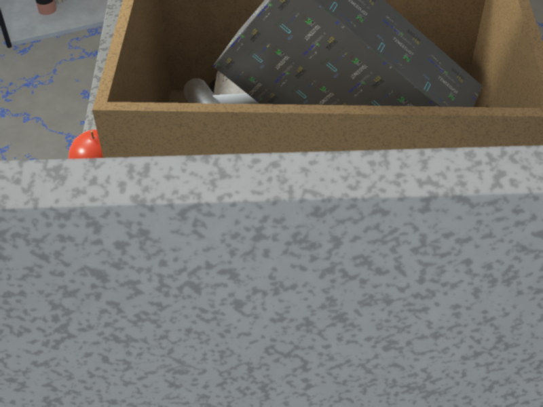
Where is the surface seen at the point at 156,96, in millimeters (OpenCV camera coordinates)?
(-134, -124, 923)

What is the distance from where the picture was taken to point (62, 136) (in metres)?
2.278

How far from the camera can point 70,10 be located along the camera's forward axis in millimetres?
2675

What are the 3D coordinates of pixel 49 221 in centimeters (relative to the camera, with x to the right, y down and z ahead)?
(-6.6, 0.5, 23.5)

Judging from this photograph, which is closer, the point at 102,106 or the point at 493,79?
the point at 102,106

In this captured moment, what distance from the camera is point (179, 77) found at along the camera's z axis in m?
1.014

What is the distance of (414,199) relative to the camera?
0.233 meters

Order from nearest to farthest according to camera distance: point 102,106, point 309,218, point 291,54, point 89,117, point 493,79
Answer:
point 309,218, point 102,106, point 291,54, point 493,79, point 89,117

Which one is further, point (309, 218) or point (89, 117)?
point (89, 117)

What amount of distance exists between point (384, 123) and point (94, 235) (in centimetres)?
46.7

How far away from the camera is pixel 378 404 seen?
0.325 meters

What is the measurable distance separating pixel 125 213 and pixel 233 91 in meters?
0.631

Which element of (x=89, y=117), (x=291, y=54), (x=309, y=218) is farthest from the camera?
(x=89, y=117)

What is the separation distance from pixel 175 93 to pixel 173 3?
13.2cm

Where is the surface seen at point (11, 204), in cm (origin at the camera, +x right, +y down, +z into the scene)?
(-7.6, 0.0, 23.2)

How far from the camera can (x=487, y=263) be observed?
0.843 feet

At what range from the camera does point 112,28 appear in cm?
112.7

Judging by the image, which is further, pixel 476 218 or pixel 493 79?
pixel 493 79

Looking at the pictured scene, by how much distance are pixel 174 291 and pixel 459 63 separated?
793mm

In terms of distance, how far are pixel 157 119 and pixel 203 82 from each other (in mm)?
173

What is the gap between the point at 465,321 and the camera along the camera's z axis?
11.08 inches

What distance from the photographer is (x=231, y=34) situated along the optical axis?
0.963 meters

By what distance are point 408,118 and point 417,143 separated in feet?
0.102
